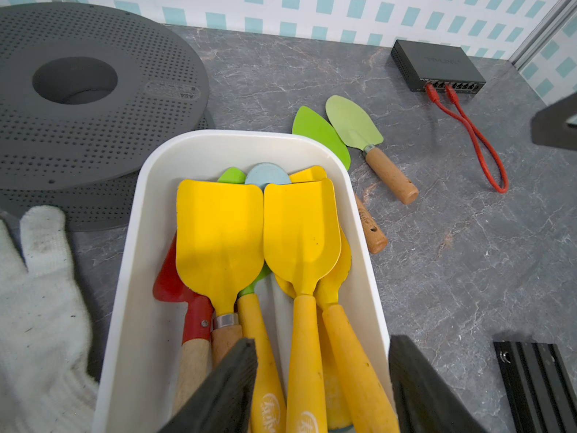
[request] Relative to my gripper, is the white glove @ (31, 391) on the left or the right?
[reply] Easy: left.
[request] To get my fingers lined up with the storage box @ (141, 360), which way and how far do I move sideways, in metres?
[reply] Approximately 0.11 m left.
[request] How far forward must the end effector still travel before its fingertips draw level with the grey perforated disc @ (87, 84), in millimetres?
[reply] 190 mm ahead.
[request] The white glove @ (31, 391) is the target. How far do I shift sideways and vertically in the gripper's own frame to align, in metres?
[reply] Aligning the claw with the white glove @ (31, 391) in gripper coordinates takes 0.18 m left and 0.08 m down.
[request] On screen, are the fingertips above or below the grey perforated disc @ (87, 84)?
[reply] In the image, the fingertips are below the grey perforated disc @ (87, 84).
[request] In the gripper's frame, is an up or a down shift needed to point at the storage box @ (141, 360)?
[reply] In the end effector's frame, pointing straight at the storage box @ (141, 360) requires the gripper to move down.
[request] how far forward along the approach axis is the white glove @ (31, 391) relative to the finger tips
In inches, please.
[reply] 1 in along the approach axis.
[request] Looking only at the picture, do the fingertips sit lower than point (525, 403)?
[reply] No.
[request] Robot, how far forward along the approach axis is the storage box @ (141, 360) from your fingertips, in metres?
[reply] I'd say 0.03 m.
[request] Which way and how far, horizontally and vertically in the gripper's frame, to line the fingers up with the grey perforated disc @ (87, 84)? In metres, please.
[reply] Aligning the claw with the grey perforated disc @ (87, 84) in the tool frame takes 0.21 m left and 0.08 m up.
